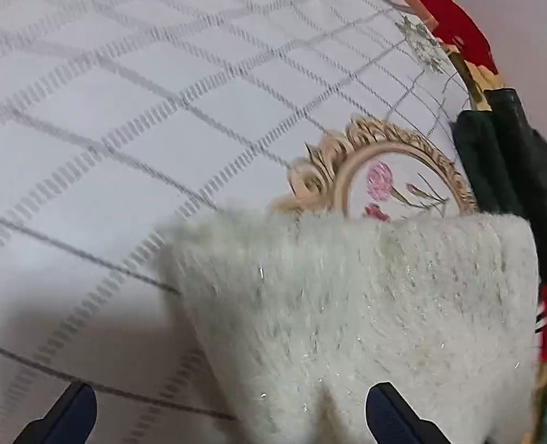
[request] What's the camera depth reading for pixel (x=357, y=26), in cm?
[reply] The range from the camera to pixel (x=357, y=26) is 35.6 cm.
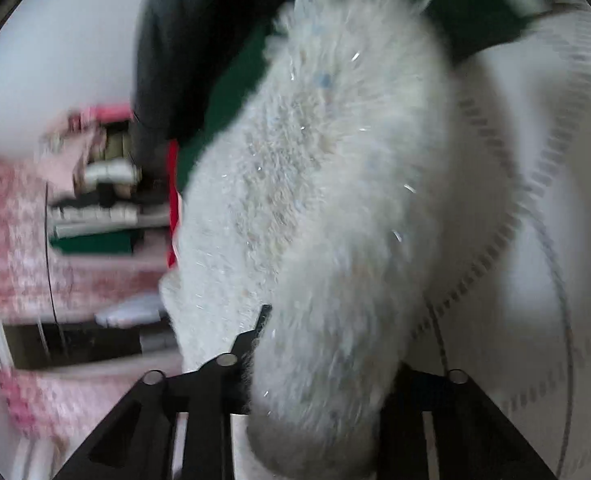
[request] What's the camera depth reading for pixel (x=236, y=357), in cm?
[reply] The range from the camera to pixel (x=236, y=357) is 7.7 cm.
